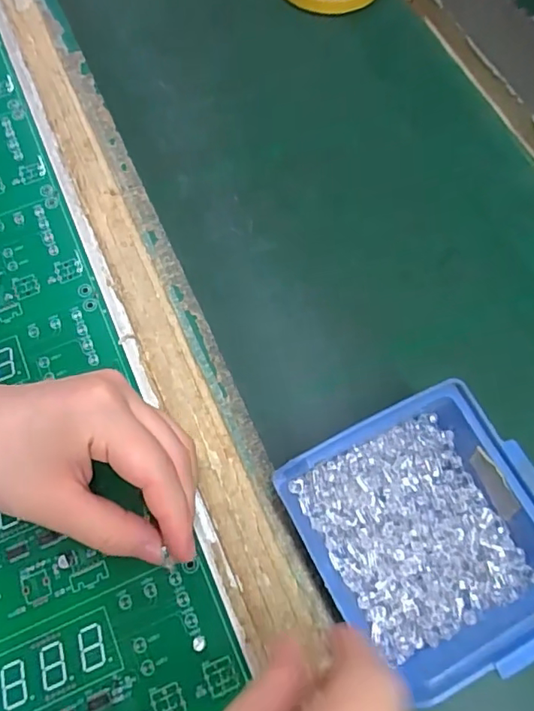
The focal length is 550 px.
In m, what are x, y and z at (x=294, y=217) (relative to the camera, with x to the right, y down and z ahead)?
(0.015, -0.084, 0.332)

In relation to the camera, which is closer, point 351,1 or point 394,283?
point 394,283

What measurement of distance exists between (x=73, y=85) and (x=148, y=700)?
0.37 meters

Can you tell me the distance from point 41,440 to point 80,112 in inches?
9.45

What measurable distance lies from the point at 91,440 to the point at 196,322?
0.11 m

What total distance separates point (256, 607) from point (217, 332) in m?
0.14

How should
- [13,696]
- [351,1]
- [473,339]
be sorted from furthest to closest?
1. [351,1]
2. [473,339]
3. [13,696]

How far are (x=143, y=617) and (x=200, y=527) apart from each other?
5.0 centimetres

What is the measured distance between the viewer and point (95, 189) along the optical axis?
13.01 inches

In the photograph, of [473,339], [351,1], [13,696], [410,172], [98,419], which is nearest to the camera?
[98,419]

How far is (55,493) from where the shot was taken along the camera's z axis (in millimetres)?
225

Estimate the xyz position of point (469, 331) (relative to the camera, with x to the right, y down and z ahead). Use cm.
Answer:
(11.1, -1.4, 31.6)

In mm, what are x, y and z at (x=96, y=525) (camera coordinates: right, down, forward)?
(-75, 73, 232)

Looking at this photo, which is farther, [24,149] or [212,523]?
[24,149]

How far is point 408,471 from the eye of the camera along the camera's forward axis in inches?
10.73

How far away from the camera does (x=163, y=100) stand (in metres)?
0.36

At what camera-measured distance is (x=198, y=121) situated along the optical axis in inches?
13.85

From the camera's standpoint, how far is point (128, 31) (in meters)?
0.38

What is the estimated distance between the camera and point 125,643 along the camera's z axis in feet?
0.85

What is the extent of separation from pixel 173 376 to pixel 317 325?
0.281 ft

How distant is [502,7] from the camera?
0.33m

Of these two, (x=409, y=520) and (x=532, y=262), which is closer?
(x=409, y=520)

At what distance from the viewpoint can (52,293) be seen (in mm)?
318
